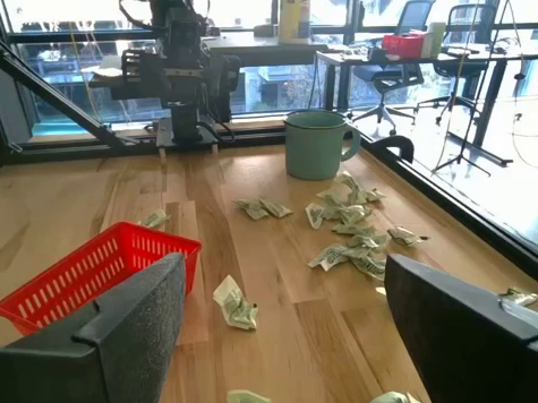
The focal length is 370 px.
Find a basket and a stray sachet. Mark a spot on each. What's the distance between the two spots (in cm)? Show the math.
Basket: pixel (129, 245), depth ≈ 41.8 cm
Stray sachet: pixel (240, 311), depth ≈ 37.6 cm
Difference in the image plane ≈ 14.2 cm
Depth difference = 41.8 - 37.6 = 4.2 cm
Total distance = sqrt(difference in the image plane^2 + depth difference^2) = sqrt(14.2^2 + 4.2^2) = 14.8 cm
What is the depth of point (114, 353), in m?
0.064
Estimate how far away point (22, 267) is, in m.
0.438
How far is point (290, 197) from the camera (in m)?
0.591
